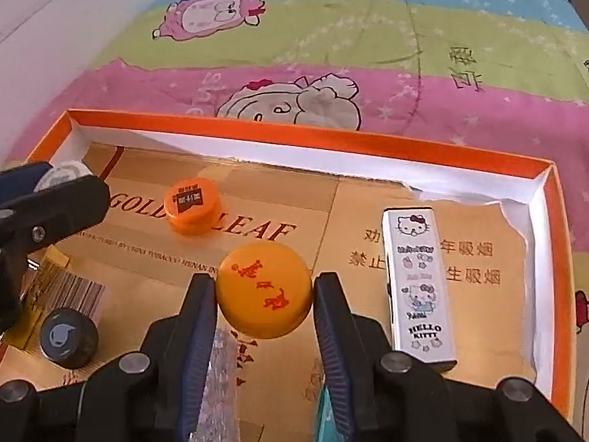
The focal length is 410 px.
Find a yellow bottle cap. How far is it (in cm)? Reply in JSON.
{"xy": [262, 283], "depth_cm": 11.8}
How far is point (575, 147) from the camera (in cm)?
21.0
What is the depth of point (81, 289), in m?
0.20
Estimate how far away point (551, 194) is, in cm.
16.1
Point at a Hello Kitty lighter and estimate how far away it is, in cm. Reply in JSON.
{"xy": [420, 319], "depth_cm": 15.0}
